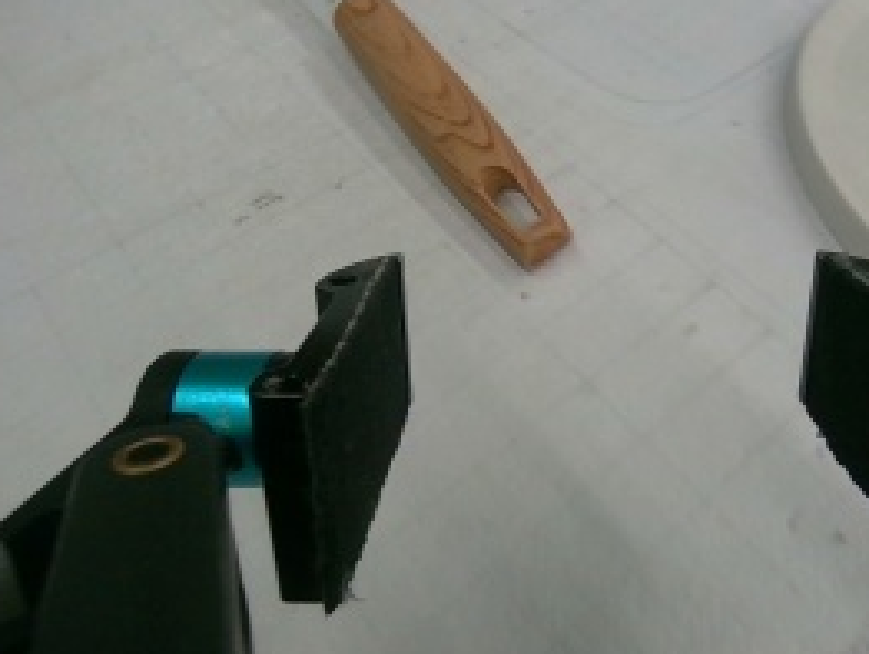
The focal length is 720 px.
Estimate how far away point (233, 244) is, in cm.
20.3
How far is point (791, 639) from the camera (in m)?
0.143
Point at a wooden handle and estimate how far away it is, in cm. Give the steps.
Position in the image: (439, 111)
Edge pixels: (420, 146), (477, 100)
Size in the image = sqrt((477 - 420)**2 + (146 - 100)**2) = 73 px
True size ~ 2.1 cm
Distance = focal length * true size / size in the image = 720 * 2.1 / 73 = 20.7 cm
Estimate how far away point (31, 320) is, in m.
0.187
